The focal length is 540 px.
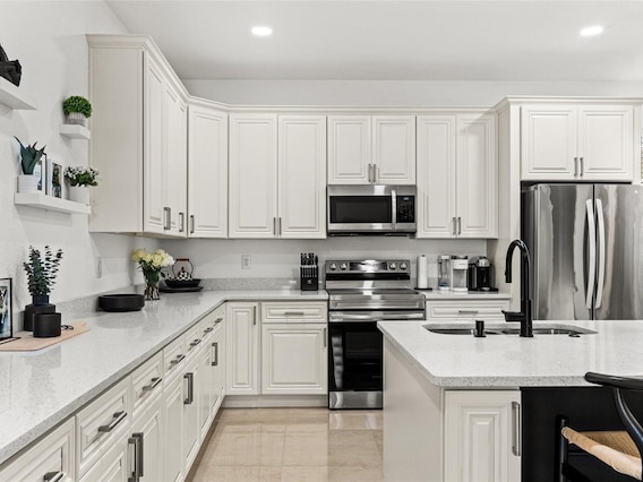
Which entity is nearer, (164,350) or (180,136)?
(164,350)

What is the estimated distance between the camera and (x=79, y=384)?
1.41 metres

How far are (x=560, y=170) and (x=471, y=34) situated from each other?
1324 millimetres

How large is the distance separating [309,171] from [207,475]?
8.16 feet

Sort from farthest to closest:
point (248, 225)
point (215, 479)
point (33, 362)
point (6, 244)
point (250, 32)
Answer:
1. point (248, 225)
2. point (250, 32)
3. point (215, 479)
4. point (6, 244)
5. point (33, 362)

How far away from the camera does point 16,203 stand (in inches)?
86.6

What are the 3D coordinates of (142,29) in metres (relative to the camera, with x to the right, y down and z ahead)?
(-1.25, -1.47, 3.72)

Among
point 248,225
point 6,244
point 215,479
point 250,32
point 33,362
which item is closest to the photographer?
point 33,362

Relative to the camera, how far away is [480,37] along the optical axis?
389cm

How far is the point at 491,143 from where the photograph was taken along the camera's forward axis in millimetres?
4543

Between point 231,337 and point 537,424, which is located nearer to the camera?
point 537,424

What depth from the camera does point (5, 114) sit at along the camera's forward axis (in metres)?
2.14

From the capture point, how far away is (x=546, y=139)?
4.29 meters

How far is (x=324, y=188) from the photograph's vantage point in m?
4.51

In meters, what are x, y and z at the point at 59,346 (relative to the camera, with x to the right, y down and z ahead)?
(-0.96, 0.39, 1.95)

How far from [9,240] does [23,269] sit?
0.56 feet

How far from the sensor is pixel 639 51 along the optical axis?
4202 millimetres

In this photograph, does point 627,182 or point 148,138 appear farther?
point 627,182

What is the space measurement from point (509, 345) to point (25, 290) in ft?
6.60

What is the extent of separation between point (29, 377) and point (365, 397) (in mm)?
3055

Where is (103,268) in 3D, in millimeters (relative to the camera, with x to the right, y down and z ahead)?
(-1329, 169, 3260)

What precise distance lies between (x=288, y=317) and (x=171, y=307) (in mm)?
1138

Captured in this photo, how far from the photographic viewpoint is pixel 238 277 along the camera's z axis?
189 inches
